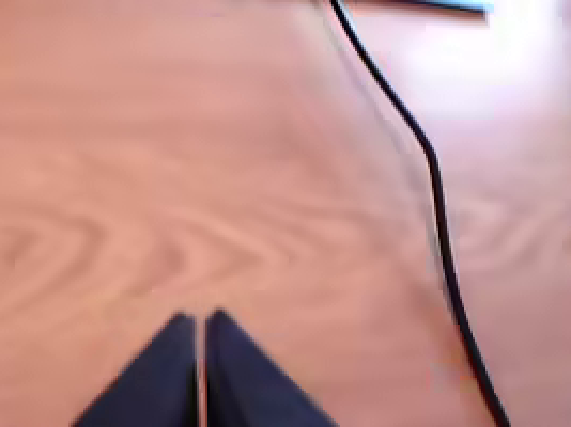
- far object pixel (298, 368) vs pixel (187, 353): pixel (298, 368)
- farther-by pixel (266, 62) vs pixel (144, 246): 89 millimetres
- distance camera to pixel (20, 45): 382 millimetres
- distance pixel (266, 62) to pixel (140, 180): 102 millimetres
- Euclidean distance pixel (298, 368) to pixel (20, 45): 170 millimetres
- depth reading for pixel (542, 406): 377 millimetres
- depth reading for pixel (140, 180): 364 millimetres
